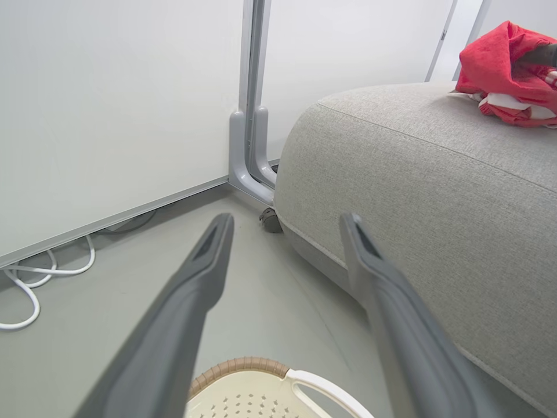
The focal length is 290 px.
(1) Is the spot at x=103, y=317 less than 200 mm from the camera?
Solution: nope
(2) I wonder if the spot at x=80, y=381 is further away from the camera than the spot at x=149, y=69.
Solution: nope
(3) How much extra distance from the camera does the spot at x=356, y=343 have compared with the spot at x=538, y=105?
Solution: around 171 mm
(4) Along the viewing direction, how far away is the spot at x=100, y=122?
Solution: around 448 mm
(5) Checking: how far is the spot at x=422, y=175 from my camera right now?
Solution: around 314 mm
